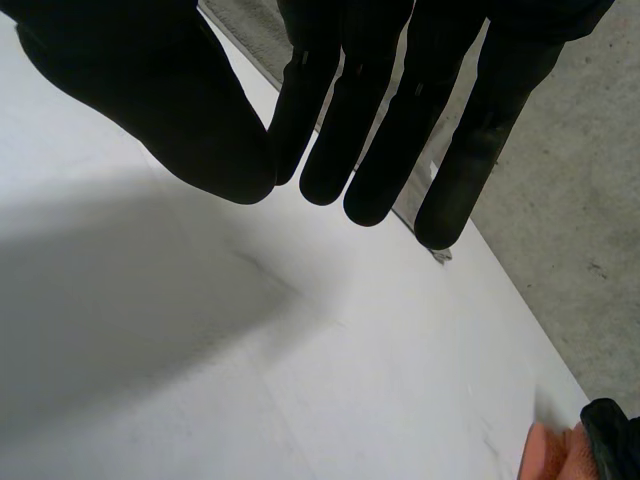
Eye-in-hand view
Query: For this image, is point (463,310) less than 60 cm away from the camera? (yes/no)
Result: Yes.
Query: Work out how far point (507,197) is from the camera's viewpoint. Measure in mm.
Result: The depth is 602 mm.
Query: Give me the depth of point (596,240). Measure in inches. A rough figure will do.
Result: 22 in.
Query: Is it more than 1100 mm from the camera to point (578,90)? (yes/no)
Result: No.
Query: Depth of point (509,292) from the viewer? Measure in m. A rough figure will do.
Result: Somewhere near 0.57 m.
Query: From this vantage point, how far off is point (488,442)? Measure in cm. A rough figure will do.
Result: Maybe 28 cm.
